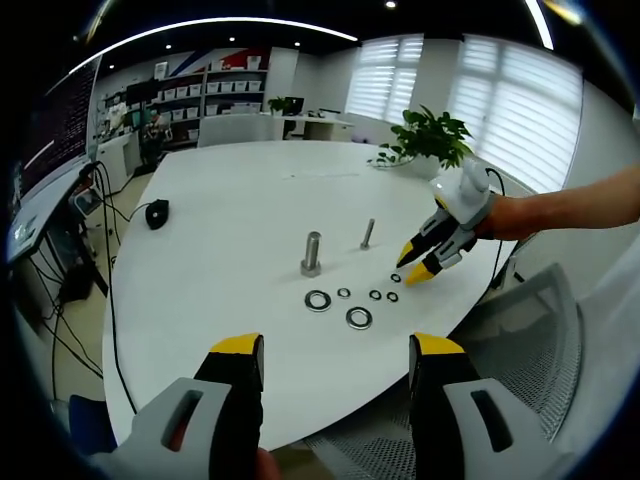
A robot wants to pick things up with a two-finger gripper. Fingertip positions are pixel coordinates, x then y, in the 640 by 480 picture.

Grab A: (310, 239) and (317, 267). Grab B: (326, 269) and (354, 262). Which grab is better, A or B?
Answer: A

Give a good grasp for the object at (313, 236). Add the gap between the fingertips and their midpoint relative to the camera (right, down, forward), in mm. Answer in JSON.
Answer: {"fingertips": [[297, 256], [327, 250]], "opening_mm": 47, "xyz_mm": [-25, 12, 302]}

